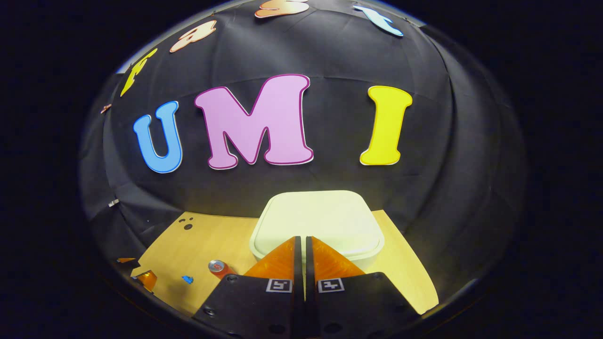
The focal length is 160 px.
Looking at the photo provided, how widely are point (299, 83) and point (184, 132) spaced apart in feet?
1.344

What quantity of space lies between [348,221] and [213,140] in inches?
17.57

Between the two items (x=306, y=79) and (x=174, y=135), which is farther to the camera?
(x=174, y=135)

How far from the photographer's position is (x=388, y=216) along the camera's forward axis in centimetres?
56.2

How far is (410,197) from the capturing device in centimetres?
54.8

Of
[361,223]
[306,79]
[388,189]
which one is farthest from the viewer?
[388,189]

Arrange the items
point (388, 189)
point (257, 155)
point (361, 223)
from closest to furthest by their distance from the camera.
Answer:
point (361, 223) → point (257, 155) → point (388, 189)

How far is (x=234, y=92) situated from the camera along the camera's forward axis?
0.336m

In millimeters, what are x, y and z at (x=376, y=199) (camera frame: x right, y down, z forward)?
(307, 118, 567)

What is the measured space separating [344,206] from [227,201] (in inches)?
19.35

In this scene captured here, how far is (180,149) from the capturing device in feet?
1.345

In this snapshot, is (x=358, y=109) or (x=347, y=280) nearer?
(x=347, y=280)

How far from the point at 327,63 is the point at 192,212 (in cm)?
100.5

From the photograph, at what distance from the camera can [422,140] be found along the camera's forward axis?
1.350 ft

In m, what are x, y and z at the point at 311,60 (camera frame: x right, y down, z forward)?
(0.026, -0.344, 0.295)

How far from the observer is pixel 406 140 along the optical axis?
0.416 metres

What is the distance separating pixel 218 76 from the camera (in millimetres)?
303

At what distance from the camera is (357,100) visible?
35.6 centimetres

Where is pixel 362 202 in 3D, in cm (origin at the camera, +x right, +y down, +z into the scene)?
(12.0, 6.4, 28.1)

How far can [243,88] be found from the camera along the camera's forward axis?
0.334 meters

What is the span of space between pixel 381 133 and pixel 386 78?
19.9 centimetres

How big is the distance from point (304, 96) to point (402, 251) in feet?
2.082
